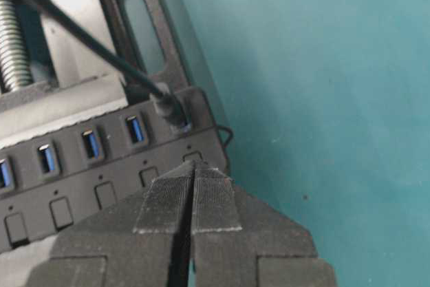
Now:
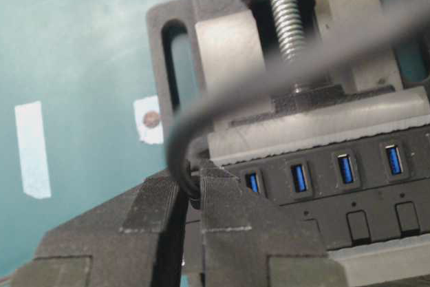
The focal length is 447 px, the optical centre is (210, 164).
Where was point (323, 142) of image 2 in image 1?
[27, 136]
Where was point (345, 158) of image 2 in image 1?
[46, 150]
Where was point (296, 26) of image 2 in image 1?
[14, 31]
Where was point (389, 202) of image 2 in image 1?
[89, 185]
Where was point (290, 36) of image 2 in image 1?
[8, 40]
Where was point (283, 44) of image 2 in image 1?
[0, 47]
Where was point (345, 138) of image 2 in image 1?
[47, 130]
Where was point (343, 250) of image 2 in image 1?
[47, 239]
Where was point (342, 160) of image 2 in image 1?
[45, 151]
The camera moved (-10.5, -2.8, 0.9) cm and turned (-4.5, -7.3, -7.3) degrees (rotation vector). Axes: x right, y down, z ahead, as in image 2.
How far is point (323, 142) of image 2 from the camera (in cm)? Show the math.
In image 1: (27, 136)
Lens distortion: small
Without the rotation = (27, 136) rotated by (4.5, 7.3, 7.3) degrees = (96, 84)
Parallax in x = 96 − 323 = -227 px
Pixels from centre = 96 − 210 = -114 px
Depth = (focal length × move right − pixels from centre × move ahead) ÷ parallax = (447 × (-10.5) − (-114) × 0.9) ÷ (-227) = (-4693.5 − (-102.6)) ÷ (-227) = -4590.9 ÷ (-227) = 20.2 cm
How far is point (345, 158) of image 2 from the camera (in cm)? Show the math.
In image 1: (46, 150)
Lens distortion: small
Without the rotation = (46, 150) rotated by (4.5, 7.3, 7.3) degrees = (112, 99)
Parallax in x = 112 − 345 = -233 px
Pixels from centre = 112 − 210 = -98 px
Depth = (focal length × move right − pixels from centre × move ahead) ÷ parallax = (447 × (-10.5) − (-98) × 0.9) ÷ (-233) = (-4693.5 − (-88.2)) ÷ (-233) = -4605.3 ÷ (-233) = 19.8 cm
